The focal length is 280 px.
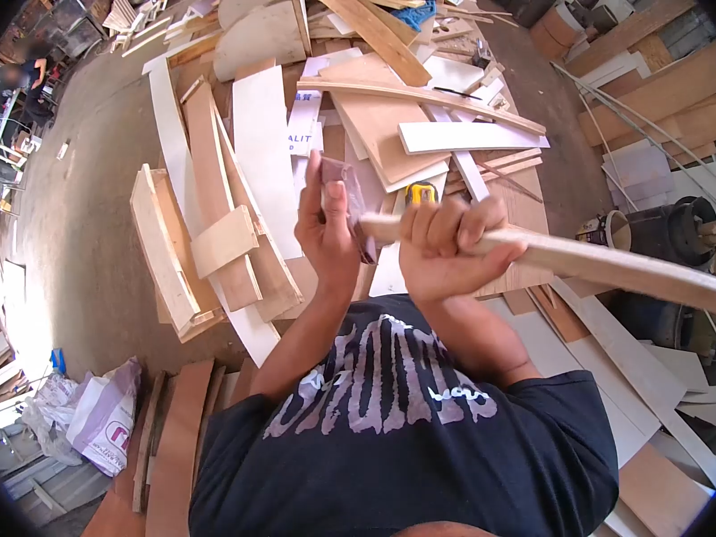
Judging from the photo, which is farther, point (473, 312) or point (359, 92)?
point (359, 92)

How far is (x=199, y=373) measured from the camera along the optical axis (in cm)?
123.4

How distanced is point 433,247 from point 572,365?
1.315m

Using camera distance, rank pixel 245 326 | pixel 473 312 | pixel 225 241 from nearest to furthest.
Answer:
pixel 473 312 → pixel 225 241 → pixel 245 326

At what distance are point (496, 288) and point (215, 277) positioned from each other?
28.90 inches

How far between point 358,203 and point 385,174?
0.378m

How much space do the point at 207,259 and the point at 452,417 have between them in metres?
0.596

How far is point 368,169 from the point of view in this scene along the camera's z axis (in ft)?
2.219

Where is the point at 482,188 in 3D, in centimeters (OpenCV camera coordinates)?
(33.0, -21.0, 65.5)

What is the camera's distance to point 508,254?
17.3 cm

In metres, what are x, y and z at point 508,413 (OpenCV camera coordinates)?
(0.141, 0.138, 0.204)

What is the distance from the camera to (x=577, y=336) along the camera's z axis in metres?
1.055

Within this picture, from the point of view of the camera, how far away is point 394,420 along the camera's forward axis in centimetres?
23.8

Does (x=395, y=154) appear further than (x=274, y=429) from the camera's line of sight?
Yes

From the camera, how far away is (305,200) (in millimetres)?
304

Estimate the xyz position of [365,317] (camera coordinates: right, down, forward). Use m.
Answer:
(0.013, 0.084, 0.468)

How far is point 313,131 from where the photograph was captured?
2.081 ft

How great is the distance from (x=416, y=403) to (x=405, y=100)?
70.4 cm

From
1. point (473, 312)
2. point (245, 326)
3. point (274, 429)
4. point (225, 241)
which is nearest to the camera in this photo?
point (274, 429)

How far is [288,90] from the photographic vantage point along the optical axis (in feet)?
1.956

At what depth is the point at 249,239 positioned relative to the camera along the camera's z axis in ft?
1.771

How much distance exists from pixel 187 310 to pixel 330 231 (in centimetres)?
47.1
